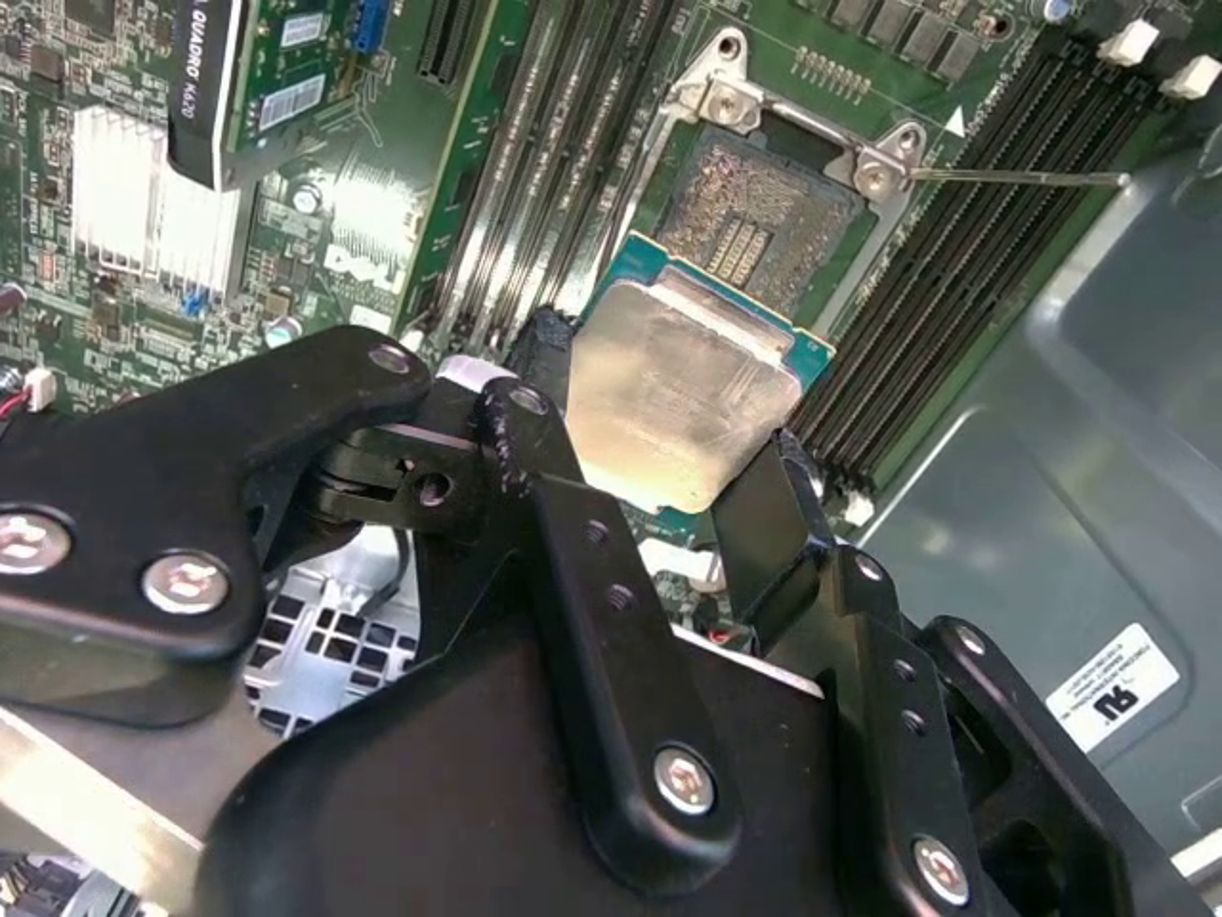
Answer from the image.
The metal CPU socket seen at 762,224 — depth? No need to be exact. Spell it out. twenty-two centimetres
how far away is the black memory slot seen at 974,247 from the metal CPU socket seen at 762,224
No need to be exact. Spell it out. six centimetres
